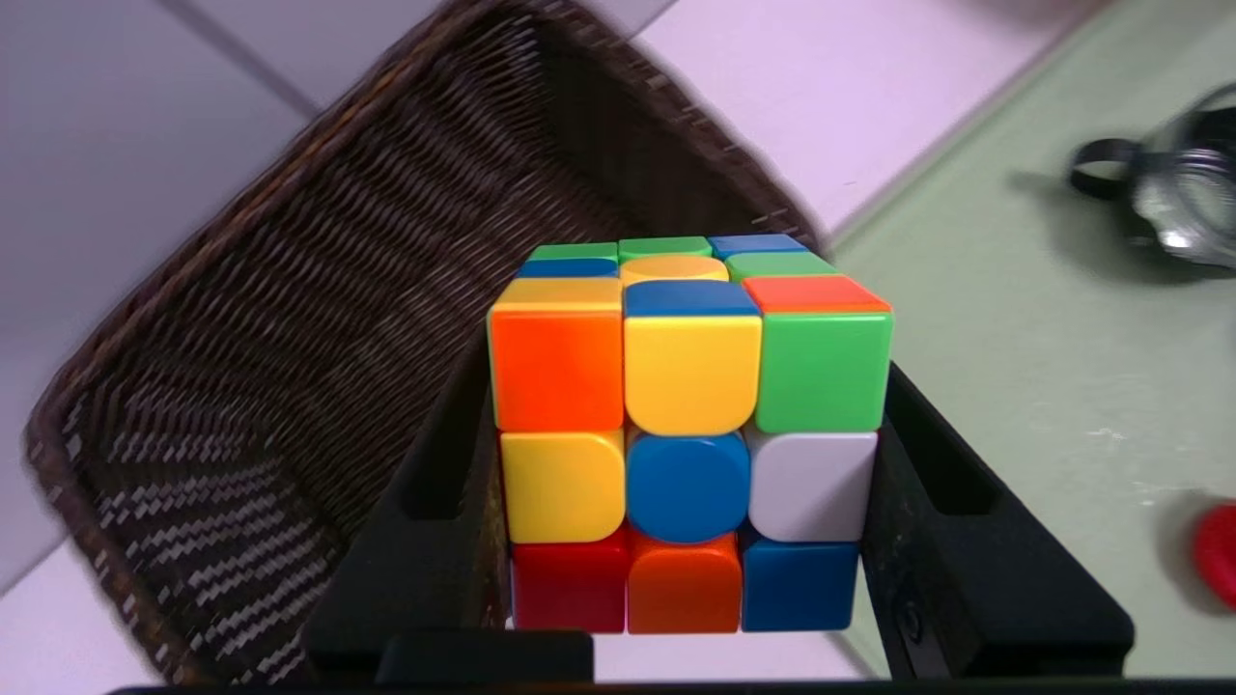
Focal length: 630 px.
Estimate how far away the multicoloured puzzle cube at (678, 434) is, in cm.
9.9
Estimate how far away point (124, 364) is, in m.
0.256
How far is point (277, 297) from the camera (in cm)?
28.6
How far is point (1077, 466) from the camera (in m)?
0.283
